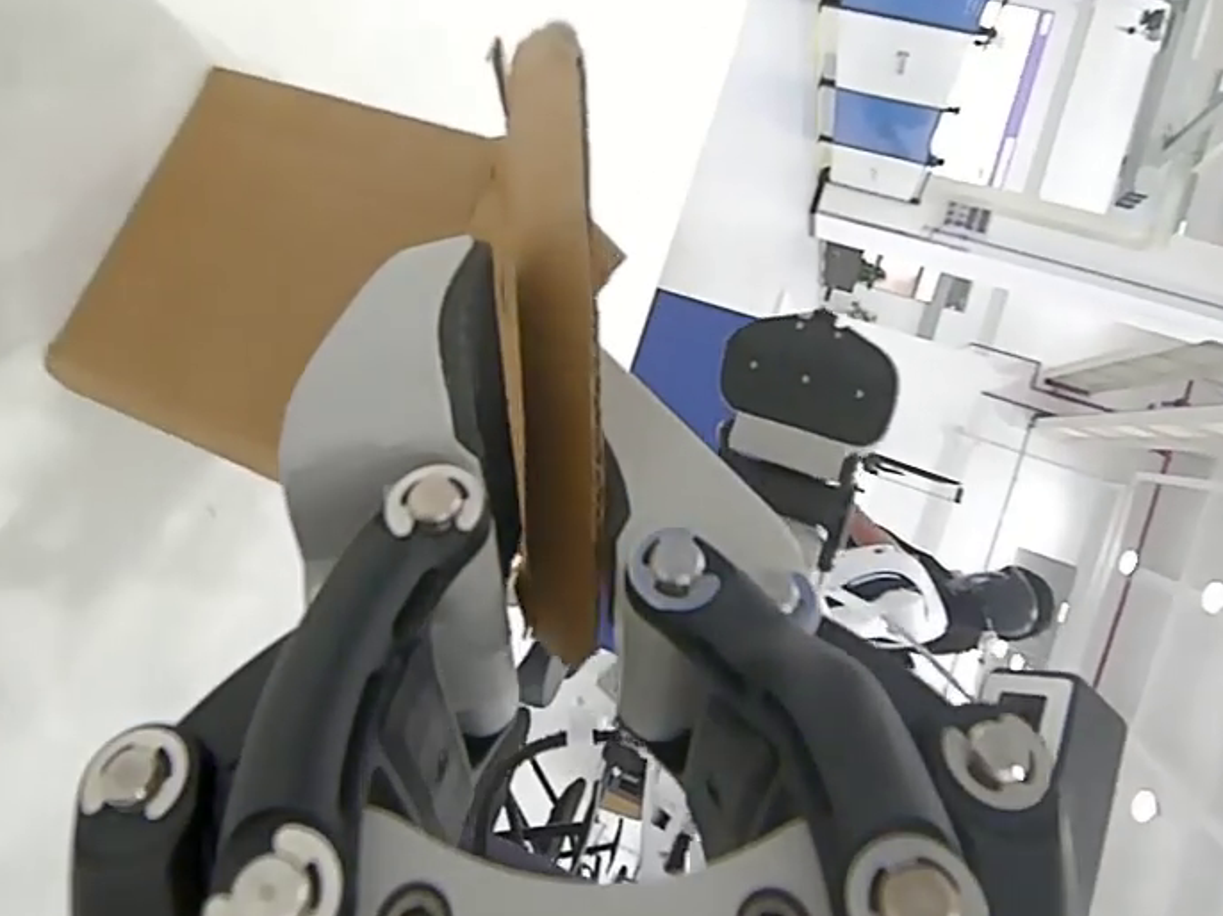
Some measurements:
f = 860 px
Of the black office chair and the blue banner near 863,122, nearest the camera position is the black office chair.
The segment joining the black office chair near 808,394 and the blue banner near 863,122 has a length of 619.6 centimeters.
